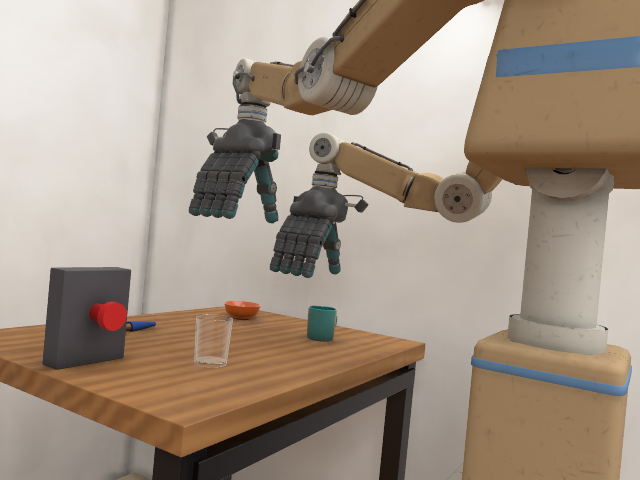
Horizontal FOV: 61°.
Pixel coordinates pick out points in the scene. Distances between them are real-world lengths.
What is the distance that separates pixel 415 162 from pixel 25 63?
1.194 metres

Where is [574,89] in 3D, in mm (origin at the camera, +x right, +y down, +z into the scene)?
(282, -167, 608)

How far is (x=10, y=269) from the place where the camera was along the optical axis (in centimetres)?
165.7

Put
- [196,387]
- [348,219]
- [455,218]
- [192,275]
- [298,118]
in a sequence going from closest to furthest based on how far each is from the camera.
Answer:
1. [196,387]
2. [455,218]
3. [348,219]
4. [298,118]
5. [192,275]

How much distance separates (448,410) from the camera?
145.6 cm

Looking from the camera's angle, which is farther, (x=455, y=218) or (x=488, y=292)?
(x=488, y=292)

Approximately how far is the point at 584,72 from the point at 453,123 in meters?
0.885

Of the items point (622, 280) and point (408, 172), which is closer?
point (408, 172)

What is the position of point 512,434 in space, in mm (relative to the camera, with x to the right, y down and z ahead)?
(246, 249, 701)

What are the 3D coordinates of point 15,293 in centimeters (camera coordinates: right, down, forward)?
(-93.1, 16.4, 167.6)

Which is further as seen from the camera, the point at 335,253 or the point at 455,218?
the point at 335,253

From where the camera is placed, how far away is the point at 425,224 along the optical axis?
150.8 centimetres

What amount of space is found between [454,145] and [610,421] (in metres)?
0.951

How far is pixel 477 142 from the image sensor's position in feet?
2.180

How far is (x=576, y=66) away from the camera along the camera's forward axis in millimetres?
607

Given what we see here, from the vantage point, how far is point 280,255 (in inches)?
47.57

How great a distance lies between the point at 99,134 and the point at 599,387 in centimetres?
172.0

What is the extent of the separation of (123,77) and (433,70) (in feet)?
3.596

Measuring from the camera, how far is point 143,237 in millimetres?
2071

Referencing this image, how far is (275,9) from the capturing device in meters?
1.808

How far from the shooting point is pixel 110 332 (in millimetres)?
953

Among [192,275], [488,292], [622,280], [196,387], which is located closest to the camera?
[196,387]

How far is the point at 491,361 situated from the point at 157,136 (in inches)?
66.81
